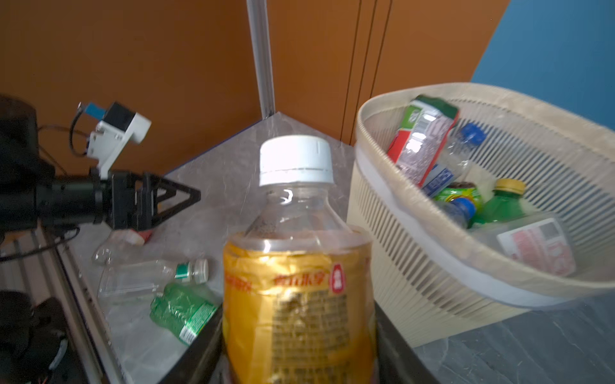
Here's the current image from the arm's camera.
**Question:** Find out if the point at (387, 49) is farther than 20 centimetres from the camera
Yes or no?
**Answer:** Yes

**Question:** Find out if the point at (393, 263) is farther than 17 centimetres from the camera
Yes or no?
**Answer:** Yes

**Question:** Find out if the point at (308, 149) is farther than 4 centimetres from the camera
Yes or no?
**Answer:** Yes

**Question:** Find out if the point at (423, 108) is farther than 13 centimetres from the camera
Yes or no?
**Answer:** Yes

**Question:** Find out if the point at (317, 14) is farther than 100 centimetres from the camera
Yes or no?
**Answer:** No

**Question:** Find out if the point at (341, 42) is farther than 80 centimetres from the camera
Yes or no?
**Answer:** No

